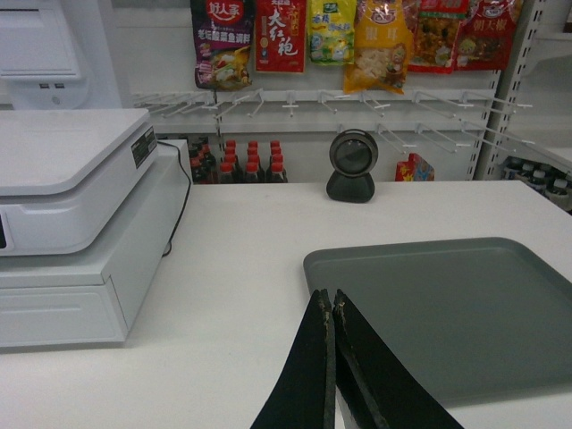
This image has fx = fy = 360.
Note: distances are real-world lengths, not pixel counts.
The distance separating pixel 218,88 and pixel 437,409 is roughly 44 inches.
Comparing pixel 407,34 and pixel 437,409, the more distant object is pixel 407,34.
The camera sees pixel 88,400 at a depth of 14 inches.
Pixel 180,111 lies at roughly 44 inches from the camera.
The camera is separated from pixel 511,82 by 45 inches.
The distance from the camera to pixel 218,88 comes out to 42 inches.
From where the picture was taken, pixel 502,123 is about 47 inches away.
